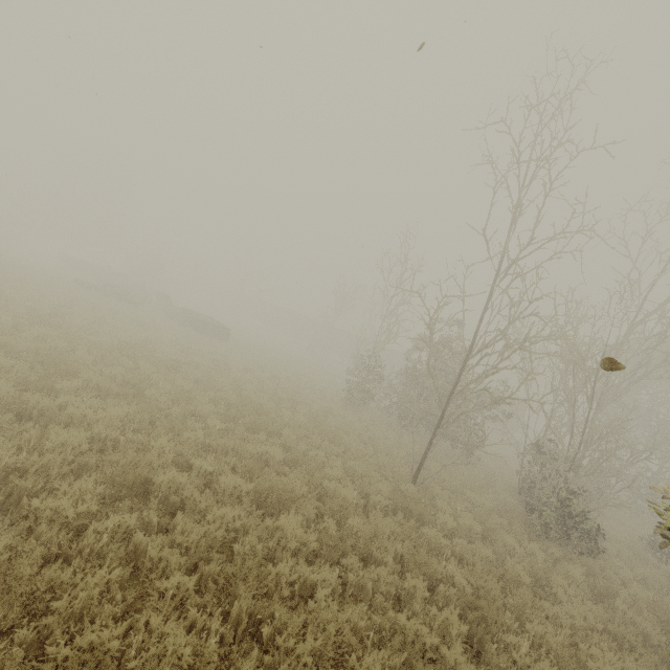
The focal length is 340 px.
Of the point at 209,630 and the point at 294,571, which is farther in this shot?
the point at 294,571

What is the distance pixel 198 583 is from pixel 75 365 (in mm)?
7610

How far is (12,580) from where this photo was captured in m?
3.41

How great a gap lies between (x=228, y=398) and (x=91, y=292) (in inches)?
780

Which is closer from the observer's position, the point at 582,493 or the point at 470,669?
the point at 470,669

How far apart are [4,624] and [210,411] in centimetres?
762

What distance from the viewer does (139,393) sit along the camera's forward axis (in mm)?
9859

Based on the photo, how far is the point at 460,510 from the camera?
10594 millimetres

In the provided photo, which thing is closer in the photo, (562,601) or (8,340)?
(562,601)

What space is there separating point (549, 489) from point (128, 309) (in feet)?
80.1

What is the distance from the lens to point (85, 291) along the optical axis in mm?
23094

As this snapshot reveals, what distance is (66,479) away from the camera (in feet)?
16.8

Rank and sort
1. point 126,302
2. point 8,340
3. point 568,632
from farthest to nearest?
point 126,302, point 8,340, point 568,632

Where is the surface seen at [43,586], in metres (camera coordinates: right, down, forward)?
(-2.81, 2.42, 3.22)

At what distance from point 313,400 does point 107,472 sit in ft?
42.9

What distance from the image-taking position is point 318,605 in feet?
15.7

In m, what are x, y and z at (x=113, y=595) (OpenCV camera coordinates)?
(-2.48, 2.92, 3.75)

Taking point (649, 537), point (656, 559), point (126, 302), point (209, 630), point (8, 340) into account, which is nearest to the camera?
point (209, 630)

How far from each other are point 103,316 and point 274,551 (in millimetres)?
15084

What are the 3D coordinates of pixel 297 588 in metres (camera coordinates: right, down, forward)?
(-0.55, 3.74, 4.93)

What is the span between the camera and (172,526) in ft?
17.0
